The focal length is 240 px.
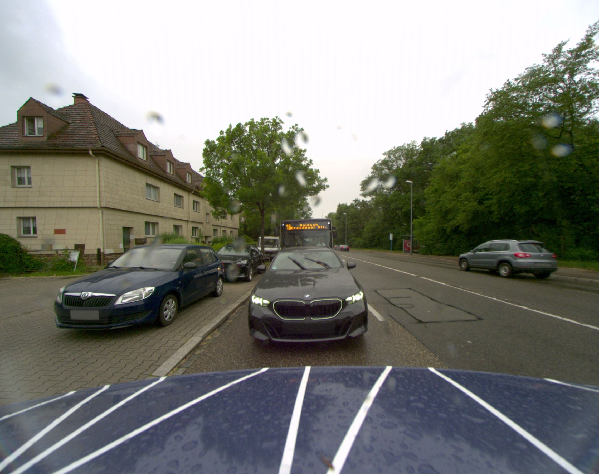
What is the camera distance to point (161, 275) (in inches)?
189

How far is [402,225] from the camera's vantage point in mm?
51096

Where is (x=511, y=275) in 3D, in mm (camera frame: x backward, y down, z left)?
(-9805, 1632, -9067)

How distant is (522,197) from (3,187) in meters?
29.6

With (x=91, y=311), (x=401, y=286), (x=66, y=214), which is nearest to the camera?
(x=91, y=311)

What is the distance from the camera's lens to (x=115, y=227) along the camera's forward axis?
560 inches

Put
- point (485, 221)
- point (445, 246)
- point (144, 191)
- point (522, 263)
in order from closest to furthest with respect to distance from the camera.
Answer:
point (522, 263)
point (144, 191)
point (485, 221)
point (445, 246)

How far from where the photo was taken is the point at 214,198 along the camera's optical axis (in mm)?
15374

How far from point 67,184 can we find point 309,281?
15.7 metres

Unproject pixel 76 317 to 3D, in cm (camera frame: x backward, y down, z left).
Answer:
(-349, 115, 314)

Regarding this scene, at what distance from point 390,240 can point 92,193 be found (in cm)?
4573

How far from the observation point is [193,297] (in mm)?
5255

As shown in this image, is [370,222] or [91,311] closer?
[91,311]

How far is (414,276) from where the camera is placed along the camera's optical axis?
35.1 feet

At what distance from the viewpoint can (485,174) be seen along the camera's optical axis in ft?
58.1

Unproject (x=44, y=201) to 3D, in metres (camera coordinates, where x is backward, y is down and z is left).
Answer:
(-13.25, -1.81, 13.33)

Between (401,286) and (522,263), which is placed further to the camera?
(522,263)

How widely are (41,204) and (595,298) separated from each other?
2337 cm

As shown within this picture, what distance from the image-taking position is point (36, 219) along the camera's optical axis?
13476mm

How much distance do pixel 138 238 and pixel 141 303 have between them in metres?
14.7

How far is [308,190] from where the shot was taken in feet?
49.5

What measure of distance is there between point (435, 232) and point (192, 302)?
31.2 meters

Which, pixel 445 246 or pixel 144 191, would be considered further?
pixel 445 246
